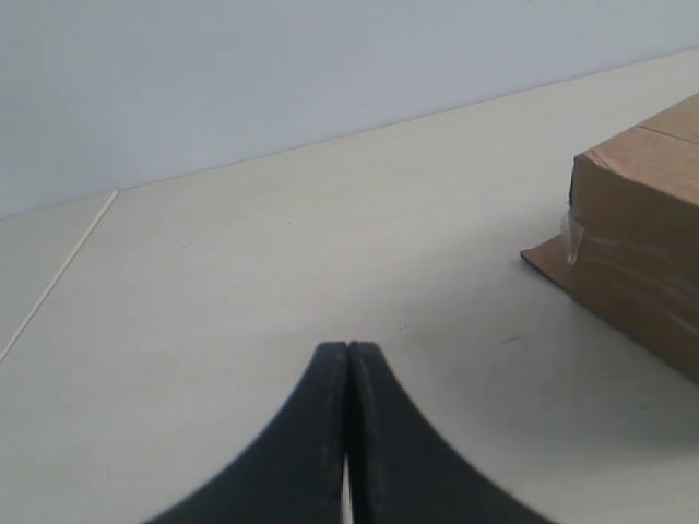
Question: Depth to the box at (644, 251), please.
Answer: Around 278 millimetres.

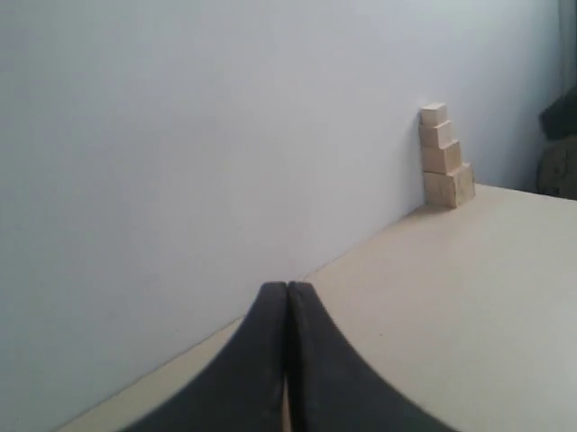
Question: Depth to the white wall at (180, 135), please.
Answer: Around 631 millimetres.

